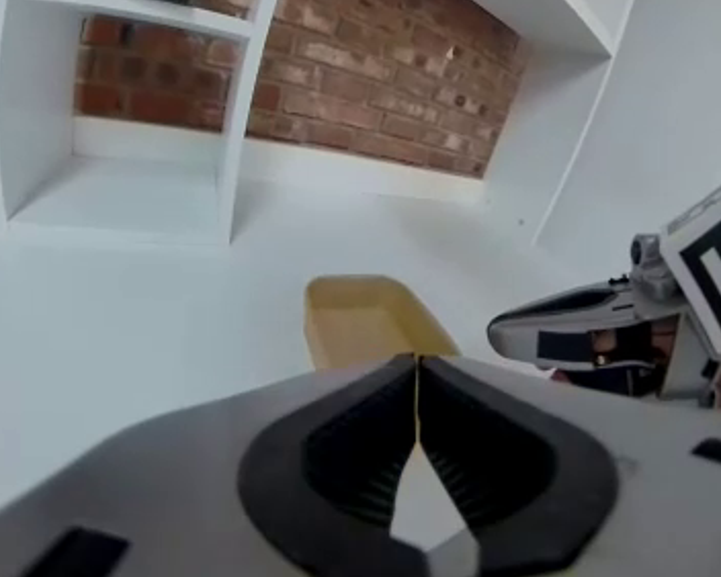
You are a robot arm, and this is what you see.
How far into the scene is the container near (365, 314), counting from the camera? 349 millimetres
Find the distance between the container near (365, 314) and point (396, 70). 602 millimetres
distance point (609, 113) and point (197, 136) 1177 millimetres
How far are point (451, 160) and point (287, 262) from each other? 689 millimetres
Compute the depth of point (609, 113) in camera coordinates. 701 millimetres
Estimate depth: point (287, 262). 403 millimetres
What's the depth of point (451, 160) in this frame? 861 millimetres
